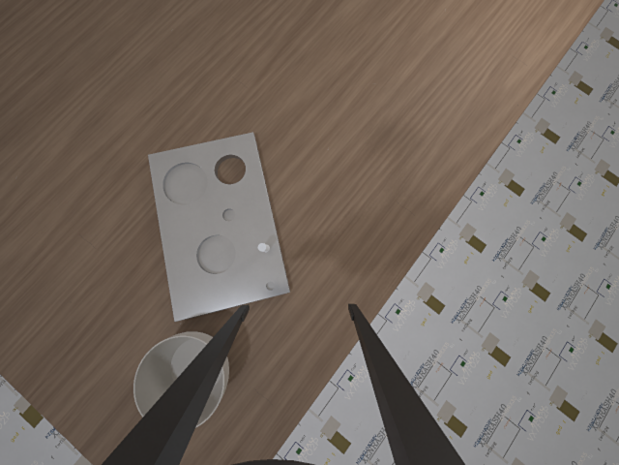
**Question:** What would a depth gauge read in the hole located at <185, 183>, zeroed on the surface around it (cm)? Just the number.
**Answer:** 0.3

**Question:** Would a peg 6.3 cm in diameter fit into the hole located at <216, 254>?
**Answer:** Nope

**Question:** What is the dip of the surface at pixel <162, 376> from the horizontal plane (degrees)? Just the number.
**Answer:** 54

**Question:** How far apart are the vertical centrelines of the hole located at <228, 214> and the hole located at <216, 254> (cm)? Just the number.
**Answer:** 4.7

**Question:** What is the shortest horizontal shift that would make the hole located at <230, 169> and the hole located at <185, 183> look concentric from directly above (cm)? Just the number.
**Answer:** 5.4

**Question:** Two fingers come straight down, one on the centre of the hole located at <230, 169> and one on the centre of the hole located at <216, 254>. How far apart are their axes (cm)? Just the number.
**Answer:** 10.1

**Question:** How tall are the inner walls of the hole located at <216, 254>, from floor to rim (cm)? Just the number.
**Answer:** 0.5

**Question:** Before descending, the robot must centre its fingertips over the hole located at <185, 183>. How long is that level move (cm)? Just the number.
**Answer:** 18.4

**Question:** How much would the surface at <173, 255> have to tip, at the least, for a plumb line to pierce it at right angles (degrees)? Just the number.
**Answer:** 0

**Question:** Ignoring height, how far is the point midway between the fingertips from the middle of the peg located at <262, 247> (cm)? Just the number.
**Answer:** 6.3

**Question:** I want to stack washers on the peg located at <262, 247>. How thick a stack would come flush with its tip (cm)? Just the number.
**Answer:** 2.2

